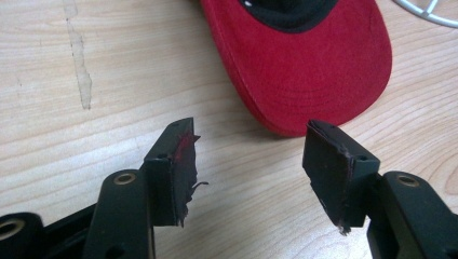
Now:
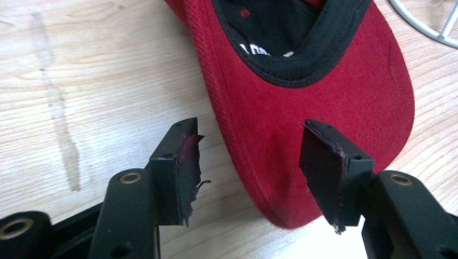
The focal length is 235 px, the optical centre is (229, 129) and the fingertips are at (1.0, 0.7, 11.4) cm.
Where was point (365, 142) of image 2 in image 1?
[345, 87]
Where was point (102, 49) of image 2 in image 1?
[118, 7]
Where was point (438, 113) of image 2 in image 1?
[418, 75]
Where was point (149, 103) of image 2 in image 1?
[156, 48]
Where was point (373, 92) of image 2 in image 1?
[354, 47]
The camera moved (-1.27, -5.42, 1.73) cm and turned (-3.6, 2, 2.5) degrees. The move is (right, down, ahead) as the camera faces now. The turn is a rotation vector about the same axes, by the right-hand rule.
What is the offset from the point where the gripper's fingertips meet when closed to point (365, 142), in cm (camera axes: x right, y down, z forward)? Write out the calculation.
Same point in image 1: (345, 87)
Lens distortion: small
With the camera's turn undone = (345, 87) rotated by (3.6, -2, -2.5) degrees = (334, 68)
Disparity in y = 68 - 142 = -74 px
Pixels from centre = 68 - 129 = -61 px
Depth = (focal length * move down - pixels from centre * move ahead) / disparity = (235 * (-5.42) - (-61) * 1.73) / (-74) = (-1273.7 - (-105.53)) / (-74) = -1168.17 / (-74) = 15.8 cm
Right of the camera = (x - centre x) * depth / focal length = (365 - 229) * 15.8 / 235 = 9.1 cm
Down from the camera = (y - centre y) * depth / focal length = (142 - 129) * 15.8 / 235 = 0.9 cm
Offset = (right, down, depth) - fingertips = (9.1, 0.9, 15.8) - (1.0, 0.7, 11.4) = (8.1, 0.2, 4.4) cm
Is that point where the fingertips would close? no
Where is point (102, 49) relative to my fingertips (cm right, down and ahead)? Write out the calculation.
Same point in image 1: (118, 7)
Lens distortion: small
With the camera's turn undone = (118, 7) rotated by (3.6, -2, -2.5) degrees = (98, -9)
Disparity in y = -9 - 49 = -58 px
Pixels from centre = -9 - 129 = -138 px
Depth = (focal length * move down - pixels from centre * move ahead) / disparity = (235 * (-5.42) - (-138) * 1.73) / (-58) = (-1273.7 - (-238.74)) / (-58) = -1034.96 / (-58) = 17.8 cm
Right of the camera: about -9.7 cm
Down from the camera: about -6.2 cm
Offset = (right, down, depth) - fingertips = (-9.7, -6.2, 17.8) - (1.0, 0.7, 11.4) = (-10.7, -6.9, 6.4) cm
Is that point where the fingertips would close? no
